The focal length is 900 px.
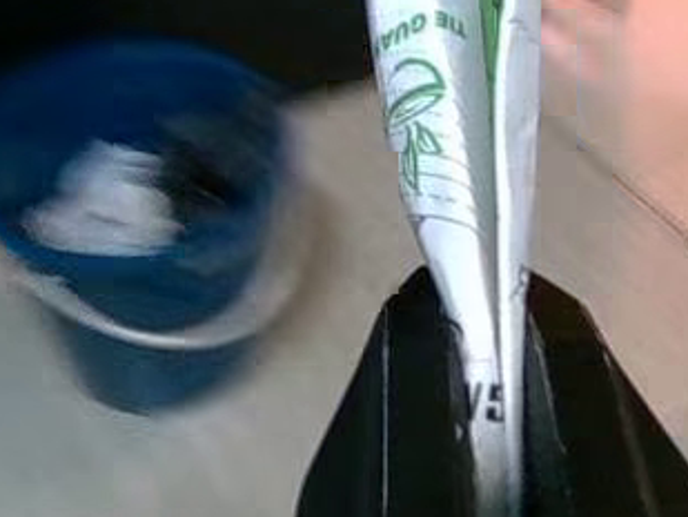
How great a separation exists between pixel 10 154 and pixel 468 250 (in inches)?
34.49

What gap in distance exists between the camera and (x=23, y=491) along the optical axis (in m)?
0.918

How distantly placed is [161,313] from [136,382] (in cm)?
12.8

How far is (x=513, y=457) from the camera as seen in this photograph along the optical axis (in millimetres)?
79

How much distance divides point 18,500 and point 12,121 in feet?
1.203

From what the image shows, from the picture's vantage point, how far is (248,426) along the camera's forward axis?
3.170 feet

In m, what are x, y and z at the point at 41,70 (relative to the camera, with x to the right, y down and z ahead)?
(-0.295, -0.185, 0.884)

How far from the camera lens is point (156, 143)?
0.984m

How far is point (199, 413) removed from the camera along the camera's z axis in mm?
974

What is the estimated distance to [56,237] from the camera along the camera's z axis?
0.926 meters

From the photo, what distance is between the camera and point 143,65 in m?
0.921

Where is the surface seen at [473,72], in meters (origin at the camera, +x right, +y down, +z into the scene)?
(0.014, -0.020, 0.096)

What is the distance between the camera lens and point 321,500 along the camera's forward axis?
7.3 centimetres

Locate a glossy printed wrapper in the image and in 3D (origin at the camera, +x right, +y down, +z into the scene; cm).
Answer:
(446, 56), at (1.1, -2.2, 9.7)

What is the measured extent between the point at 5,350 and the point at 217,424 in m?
0.252
